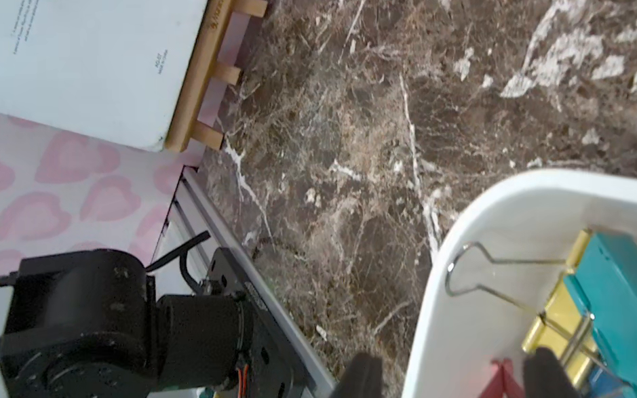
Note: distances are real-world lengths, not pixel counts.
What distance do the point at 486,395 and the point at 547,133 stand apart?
0.357 ft

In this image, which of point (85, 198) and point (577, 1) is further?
point (85, 198)

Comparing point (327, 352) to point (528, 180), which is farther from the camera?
point (327, 352)

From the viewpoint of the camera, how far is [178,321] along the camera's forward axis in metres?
0.39

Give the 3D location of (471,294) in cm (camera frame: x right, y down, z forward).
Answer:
(5.4, 3.1, 16.0)

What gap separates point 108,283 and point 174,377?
7.9 cm

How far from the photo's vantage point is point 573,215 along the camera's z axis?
136 millimetres

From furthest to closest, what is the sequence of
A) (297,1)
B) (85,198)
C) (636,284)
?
(85,198), (297,1), (636,284)

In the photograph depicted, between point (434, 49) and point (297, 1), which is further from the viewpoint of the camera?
point (297, 1)

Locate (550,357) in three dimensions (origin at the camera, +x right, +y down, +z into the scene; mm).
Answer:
(45, 29, 86)

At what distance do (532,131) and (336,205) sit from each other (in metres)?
0.17

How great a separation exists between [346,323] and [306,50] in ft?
0.80

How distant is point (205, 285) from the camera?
1.600ft

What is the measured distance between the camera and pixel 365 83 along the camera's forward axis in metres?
0.34

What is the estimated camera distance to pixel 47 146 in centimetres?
62.8

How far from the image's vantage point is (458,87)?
255mm

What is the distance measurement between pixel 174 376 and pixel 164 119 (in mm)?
256

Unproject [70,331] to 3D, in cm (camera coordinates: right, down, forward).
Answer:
(-13.6, 6.7, 33.1)

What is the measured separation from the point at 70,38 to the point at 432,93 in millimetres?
395

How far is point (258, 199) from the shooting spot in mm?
471

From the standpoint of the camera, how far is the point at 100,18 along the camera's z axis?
50.6 centimetres

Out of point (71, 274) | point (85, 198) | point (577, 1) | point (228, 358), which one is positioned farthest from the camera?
point (85, 198)

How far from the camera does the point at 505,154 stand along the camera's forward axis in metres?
0.22
